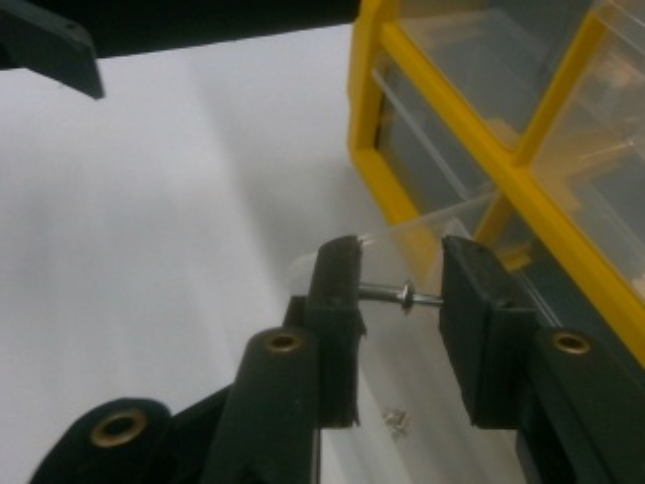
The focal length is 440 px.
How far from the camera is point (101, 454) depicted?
0.06 m

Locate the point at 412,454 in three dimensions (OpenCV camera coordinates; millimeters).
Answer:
(48, 113, 229)

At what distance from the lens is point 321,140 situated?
0.36 metres

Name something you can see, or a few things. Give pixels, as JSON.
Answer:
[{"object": "washer", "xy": [406, 297]}]

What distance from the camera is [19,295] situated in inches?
10.85

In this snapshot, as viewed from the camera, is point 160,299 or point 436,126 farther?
point 160,299

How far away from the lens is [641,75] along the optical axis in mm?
126

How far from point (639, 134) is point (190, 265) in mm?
250

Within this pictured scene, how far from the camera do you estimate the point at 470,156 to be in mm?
206

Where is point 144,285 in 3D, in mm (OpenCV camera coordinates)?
(-110, 27, 282)

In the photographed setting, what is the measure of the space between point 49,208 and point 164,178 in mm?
76

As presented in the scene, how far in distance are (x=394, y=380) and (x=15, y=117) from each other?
349mm

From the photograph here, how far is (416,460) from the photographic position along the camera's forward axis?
0.23 meters

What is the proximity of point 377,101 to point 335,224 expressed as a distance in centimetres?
8.9

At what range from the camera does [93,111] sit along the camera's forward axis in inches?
14.54

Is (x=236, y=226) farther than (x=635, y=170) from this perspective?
Yes

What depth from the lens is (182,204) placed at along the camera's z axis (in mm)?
320

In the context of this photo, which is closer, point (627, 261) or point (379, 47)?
point (627, 261)
